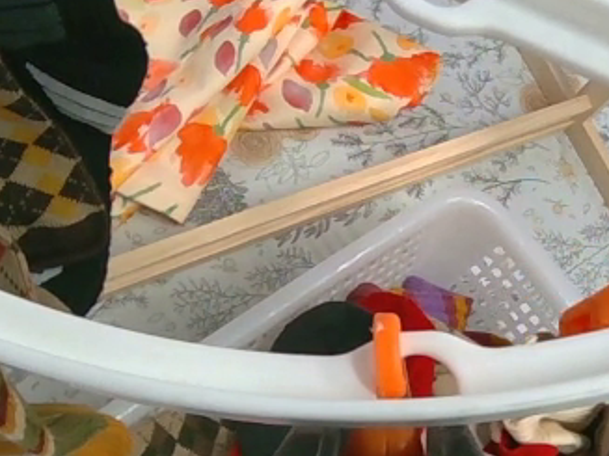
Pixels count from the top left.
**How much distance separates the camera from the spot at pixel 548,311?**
51.2 centimetres

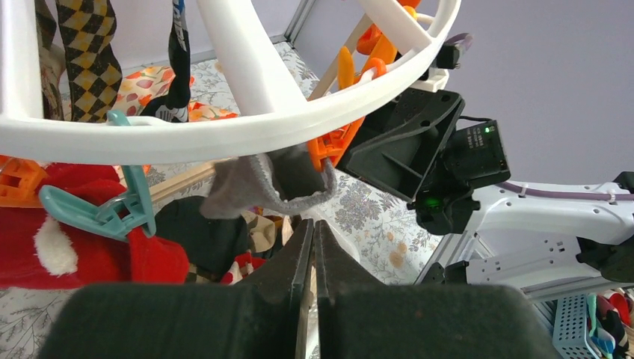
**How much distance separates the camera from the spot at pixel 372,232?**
73.7 centimetres

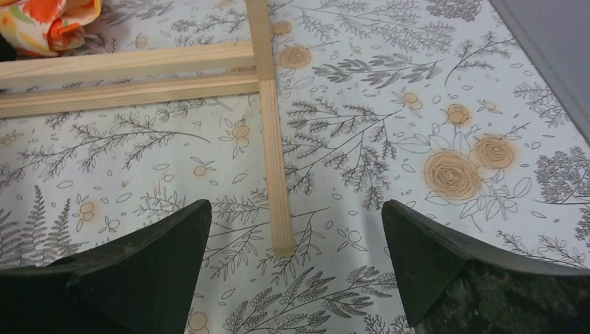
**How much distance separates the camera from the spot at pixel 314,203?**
20.2 centimetres

